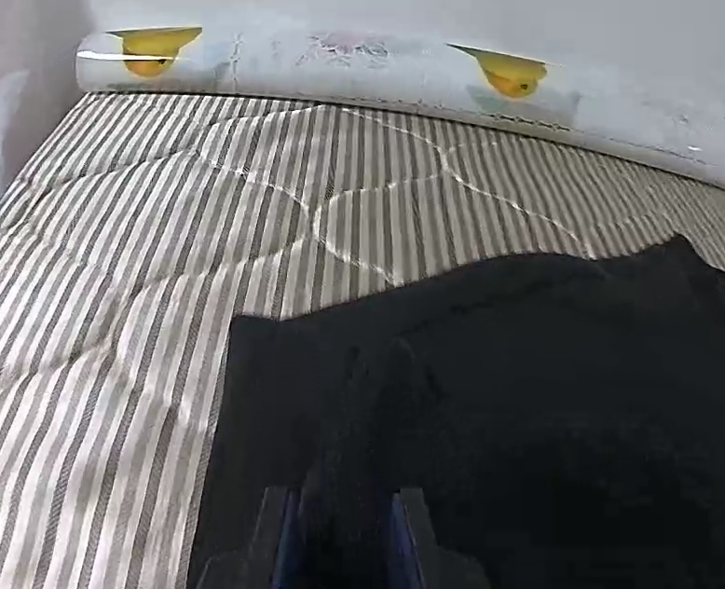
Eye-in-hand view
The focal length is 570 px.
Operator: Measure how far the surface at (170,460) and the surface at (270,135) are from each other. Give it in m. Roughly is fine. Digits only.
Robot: 0.22
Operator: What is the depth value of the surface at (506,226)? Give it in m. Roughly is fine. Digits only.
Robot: 0.31
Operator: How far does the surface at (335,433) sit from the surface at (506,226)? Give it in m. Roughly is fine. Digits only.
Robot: 0.18
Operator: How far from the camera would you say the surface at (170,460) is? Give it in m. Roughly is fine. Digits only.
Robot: 0.18
